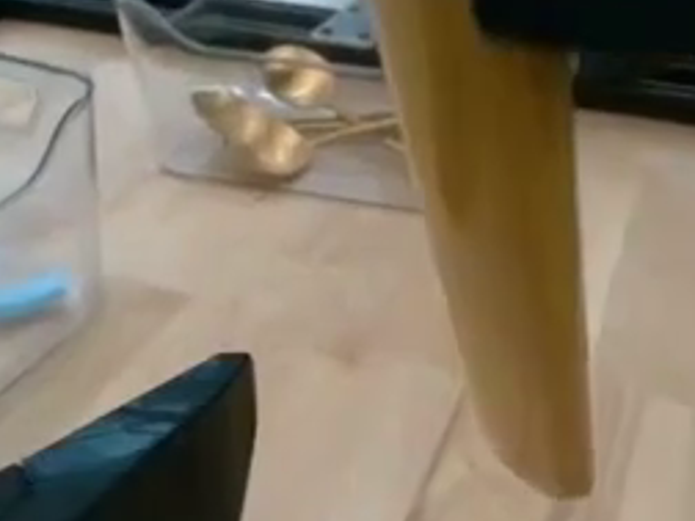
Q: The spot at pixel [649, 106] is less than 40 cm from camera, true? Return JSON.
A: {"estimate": false}
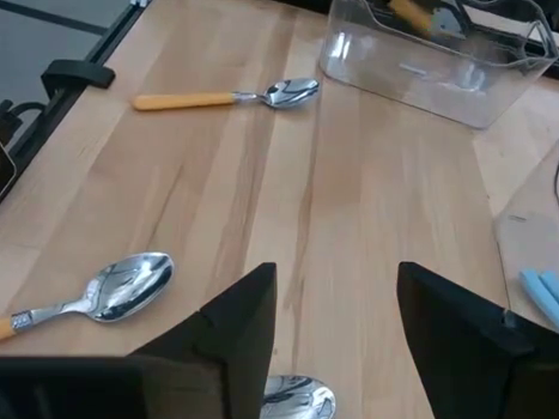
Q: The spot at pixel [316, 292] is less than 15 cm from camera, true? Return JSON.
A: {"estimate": false}
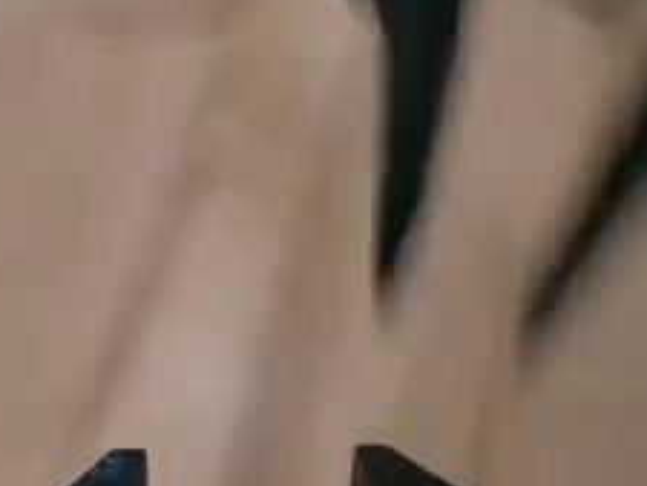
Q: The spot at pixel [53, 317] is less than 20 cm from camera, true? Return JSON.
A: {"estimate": false}
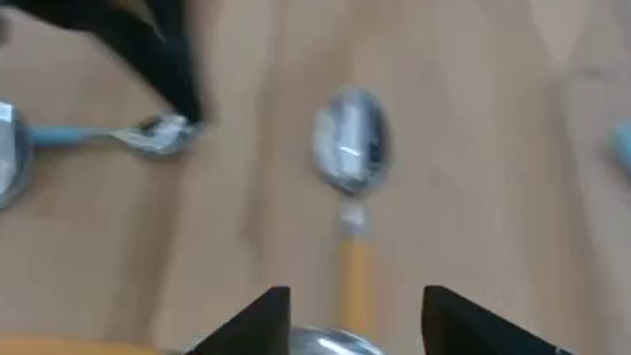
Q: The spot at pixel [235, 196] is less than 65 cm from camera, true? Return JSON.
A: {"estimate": true}
